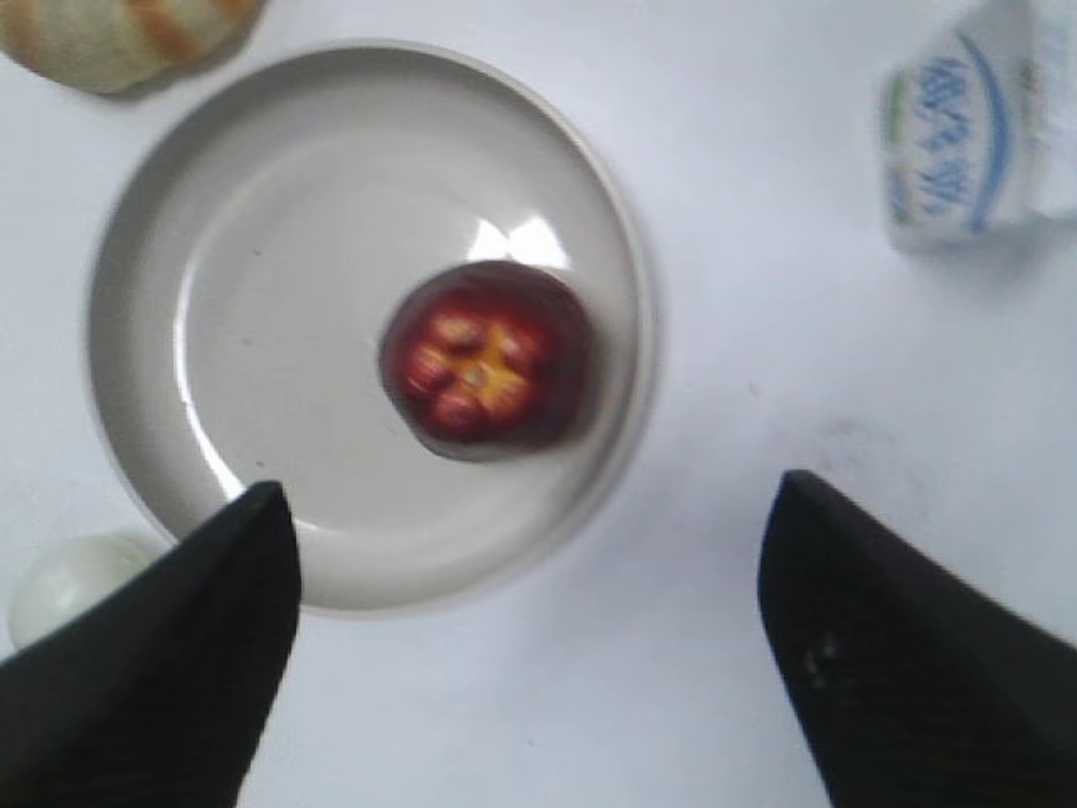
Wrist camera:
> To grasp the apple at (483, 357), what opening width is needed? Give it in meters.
Just about 0.072 meters.
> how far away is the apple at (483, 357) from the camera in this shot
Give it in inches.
I'd say 10.1 inches.
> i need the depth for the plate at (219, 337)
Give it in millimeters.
That's 318 millimeters.
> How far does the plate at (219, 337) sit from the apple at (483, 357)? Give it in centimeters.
Around 12.2 centimeters, point to point.
